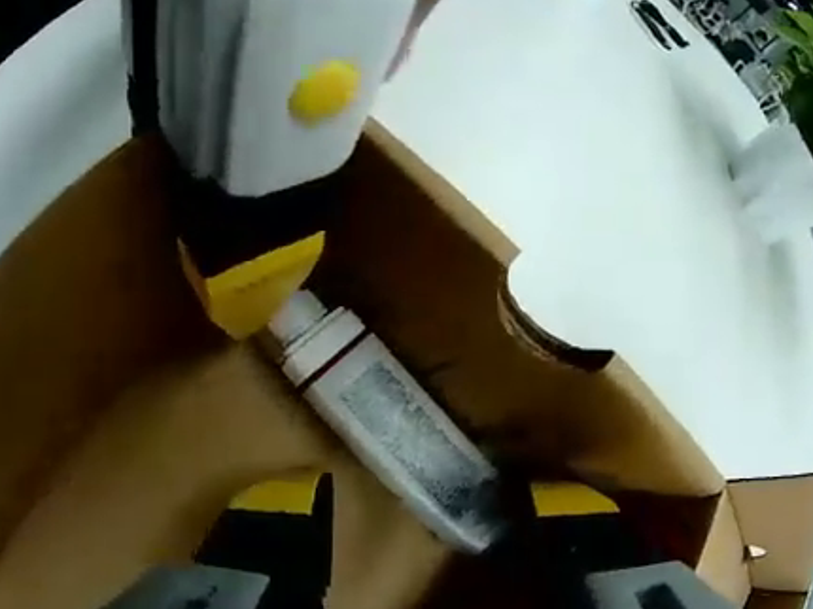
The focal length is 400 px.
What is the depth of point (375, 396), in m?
0.115
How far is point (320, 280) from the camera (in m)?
0.122
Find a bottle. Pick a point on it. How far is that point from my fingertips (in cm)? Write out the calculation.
Where the fingertips would meet: pixel (437, 464), depth ≈ 12.8 cm
Bottle: pixel (345, 371), depth ≈ 11.4 cm
Forward = object depth − fingertip depth = 11.4 − 12.8 = -1.4 cm
Right of the fingertips ≈ -2.9 cm
Down from the fingertips ≈ -3.5 cm
Distance = √(forward² + right² + down²) = √((-1.4)² + (-2.9)² + (-3.5)²) = 4.8 cm
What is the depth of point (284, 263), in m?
0.075
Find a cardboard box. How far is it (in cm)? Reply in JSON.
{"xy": [80, 428], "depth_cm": 9.6}
